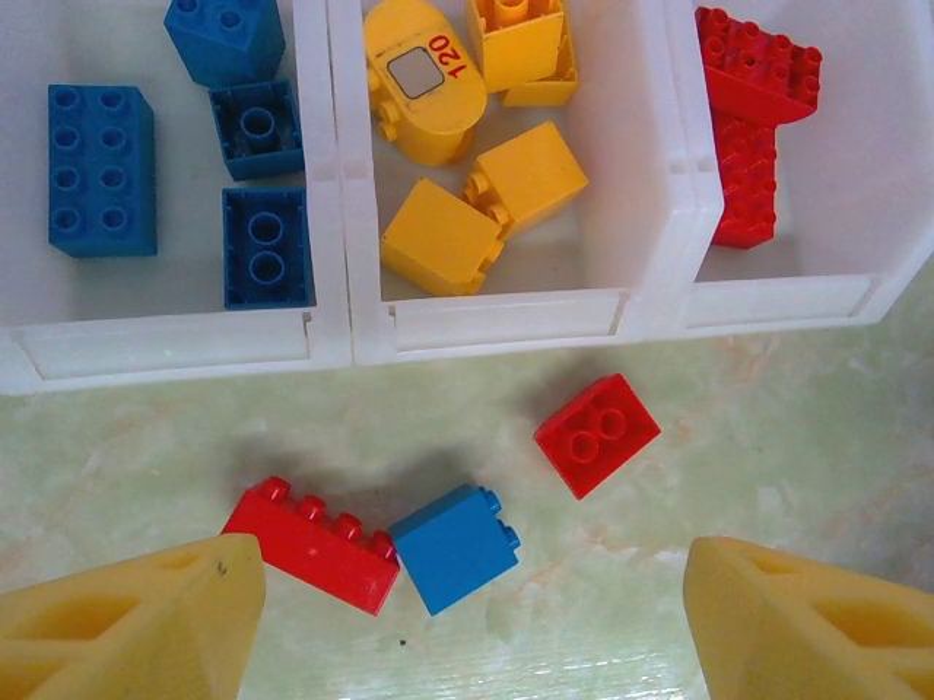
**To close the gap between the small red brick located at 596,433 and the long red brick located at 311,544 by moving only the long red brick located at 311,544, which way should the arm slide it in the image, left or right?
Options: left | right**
right

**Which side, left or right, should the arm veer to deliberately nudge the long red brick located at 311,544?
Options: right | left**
left

